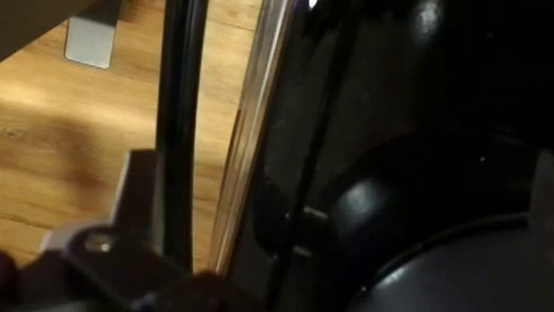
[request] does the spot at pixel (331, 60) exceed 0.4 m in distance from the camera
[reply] No
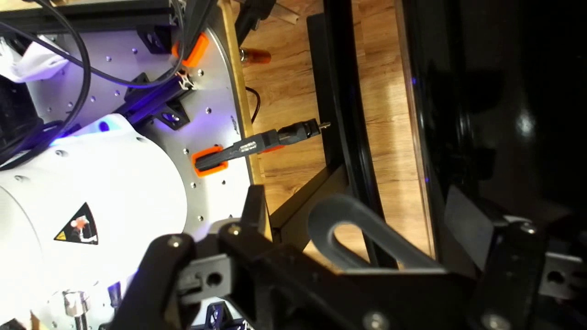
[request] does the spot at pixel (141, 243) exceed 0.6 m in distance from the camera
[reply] No
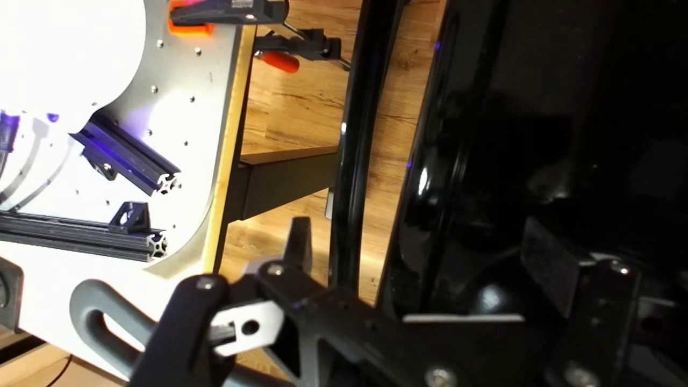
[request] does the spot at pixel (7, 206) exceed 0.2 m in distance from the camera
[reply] Yes
